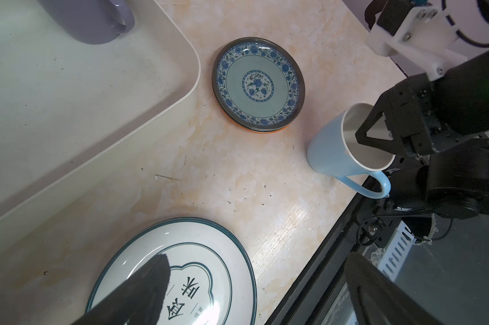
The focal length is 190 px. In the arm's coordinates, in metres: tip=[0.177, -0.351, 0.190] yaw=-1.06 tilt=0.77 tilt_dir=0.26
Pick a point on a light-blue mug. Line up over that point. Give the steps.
Light-blue mug: at (338, 156)
Going straight down, the gripper lands at: (223, 237)
Gap right in the picture: about 0.136 m
Gap up in the picture: about 0.093 m
Picture right, in the arm's axes = (cos(yaw), sin(yaw)) = (cos(-1.06), sin(-1.06)) = (0.489, -0.872)
Picture up, in the arm's axes = (-sin(yaw), cos(yaw)) = (0.872, 0.489)
Move = gap right * picture right + gap up * picture up = 0.136 * (0.489, -0.872) + 0.093 * (0.872, 0.489) = (0.148, -0.073) m
Goal = tip + move = (0.177, -0.351) + (0.148, -0.073) = (0.325, -0.424) m
Distance to move = sqrt(0.148^2 + (-0.073)^2) = 0.165 m
Lined up to begin with (within 0.02 m)? 0.165 >= 0.02, so no
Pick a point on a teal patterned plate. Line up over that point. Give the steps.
Teal patterned plate: at (257, 78)
Going straight down, the gripper lands at: (223, 237)
Gap right in the picture: about 0.046 m
Gap up in the picture: about 0.231 m
Picture right, in the arm's axes = (cos(yaw), sin(yaw)) = (cos(-1.06), sin(-1.06)) = (0.489, -0.872)
Picture up, in the arm's axes = (-sin(yaw), cos(yaw)) = (0.872, 0.489)
Move = gap right * picture right + gap up * picture up = 0.046 * (0.489, -0.872) + 0.231 * (0.872, 0.489) = (0.224, 0.073) m
Goal = tip + move = (0.177, -0.351) + (0.224, 0.073) = (0.401, -0.278) m
Distance to move = sqrt(0.224^2 + 0.073^2) = 0.236 m
Lined up to begin with (within 0.02 m)? 0.236 >= 0.02, so no
